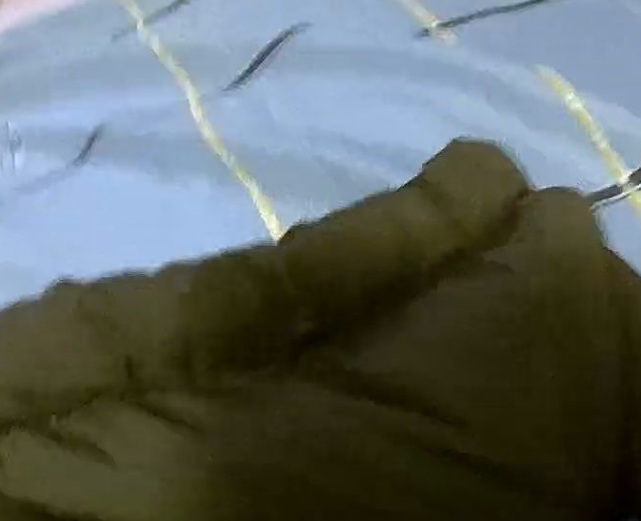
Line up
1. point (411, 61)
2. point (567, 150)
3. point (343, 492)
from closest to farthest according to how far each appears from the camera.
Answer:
point (343, 492)
point (567, 150)
point (411, 61)

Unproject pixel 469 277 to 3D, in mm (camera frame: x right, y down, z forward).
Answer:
(29, 3, 115)

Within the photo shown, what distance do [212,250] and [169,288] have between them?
5.10 inches

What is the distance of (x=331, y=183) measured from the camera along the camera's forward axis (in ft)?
0.809

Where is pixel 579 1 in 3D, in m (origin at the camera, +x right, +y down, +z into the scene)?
(0.148, -0.160, 0.309)

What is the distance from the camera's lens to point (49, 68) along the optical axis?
15.63 inches

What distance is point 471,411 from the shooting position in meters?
0.105

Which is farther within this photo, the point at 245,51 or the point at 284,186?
the point at 245,51

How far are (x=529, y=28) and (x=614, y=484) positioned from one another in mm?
265

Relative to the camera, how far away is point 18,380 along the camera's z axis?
4.31 inches

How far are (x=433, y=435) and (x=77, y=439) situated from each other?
6.9 cm

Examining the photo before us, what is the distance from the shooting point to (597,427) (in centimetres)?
10.5

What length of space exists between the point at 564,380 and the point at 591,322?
13 millimetres

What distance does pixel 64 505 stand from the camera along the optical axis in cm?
10.0

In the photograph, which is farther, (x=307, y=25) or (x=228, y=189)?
(x=307, y=25)

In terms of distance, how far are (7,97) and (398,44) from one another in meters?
0.287

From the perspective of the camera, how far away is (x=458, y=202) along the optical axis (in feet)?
0.405

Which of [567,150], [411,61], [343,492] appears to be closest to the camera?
[343,492]

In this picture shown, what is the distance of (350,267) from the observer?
117 mm

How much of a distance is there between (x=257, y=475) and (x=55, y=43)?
430mm

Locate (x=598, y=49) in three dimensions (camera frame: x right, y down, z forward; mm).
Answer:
(142, -116, 276)

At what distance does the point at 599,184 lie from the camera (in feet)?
0.713

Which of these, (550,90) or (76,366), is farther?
(550,90)
